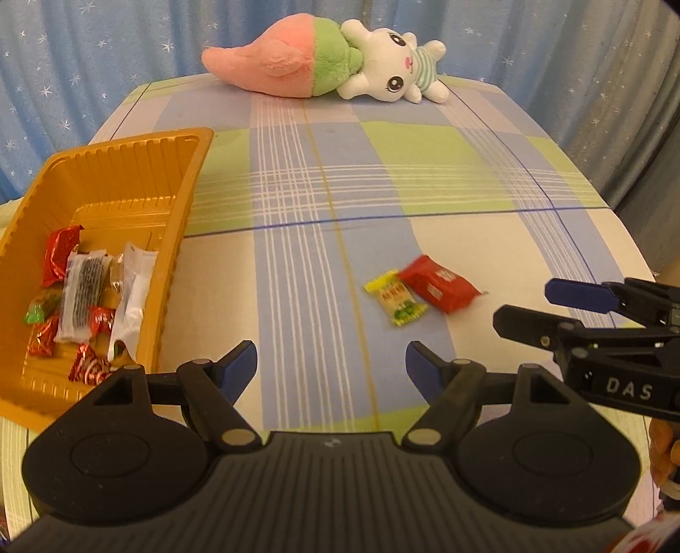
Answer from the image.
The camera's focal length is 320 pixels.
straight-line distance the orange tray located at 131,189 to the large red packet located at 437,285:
12 inches
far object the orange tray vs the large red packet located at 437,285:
The orange tray
